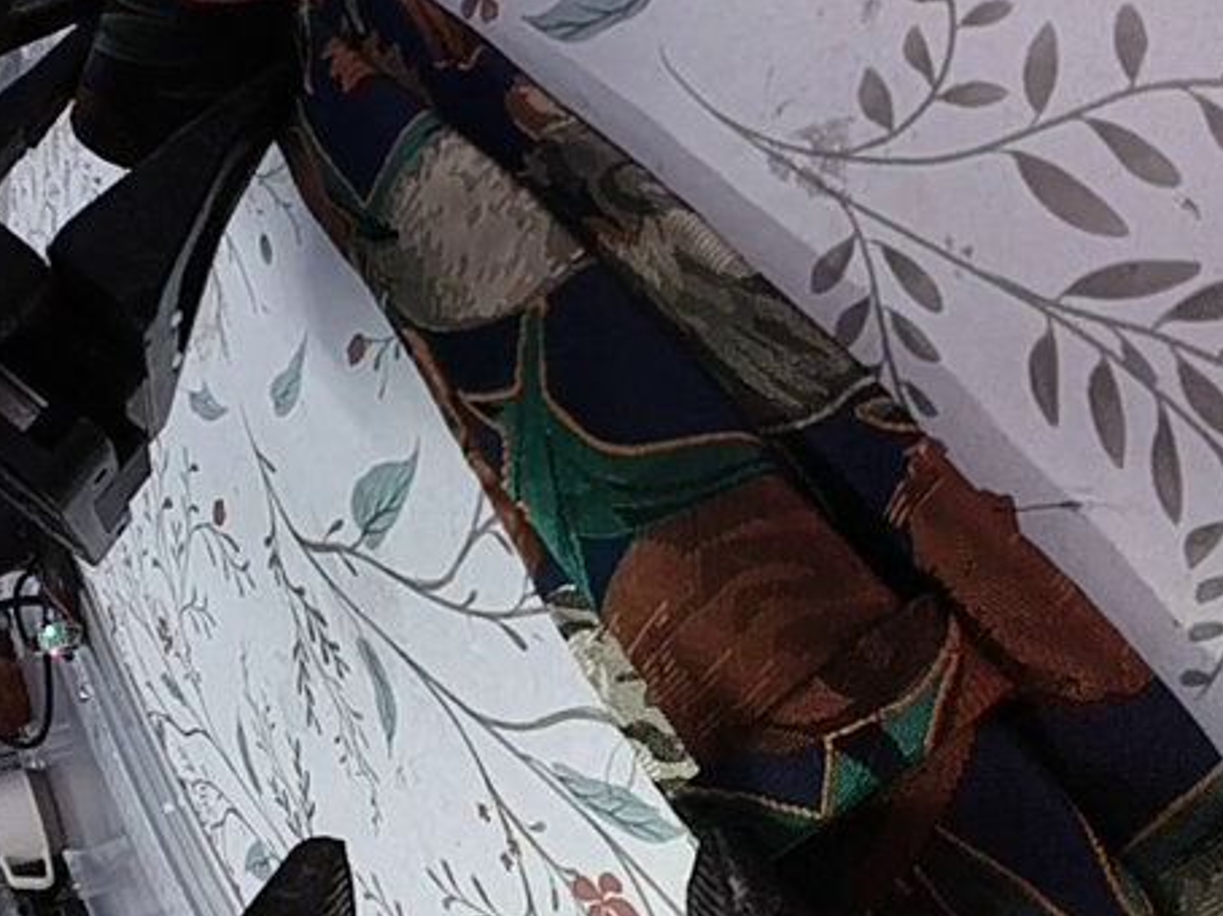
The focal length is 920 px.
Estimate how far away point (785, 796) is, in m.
0.086
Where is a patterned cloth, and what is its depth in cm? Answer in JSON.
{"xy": [973, 782], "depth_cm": 7.7}
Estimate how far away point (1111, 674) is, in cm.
7.1
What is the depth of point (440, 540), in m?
0.165
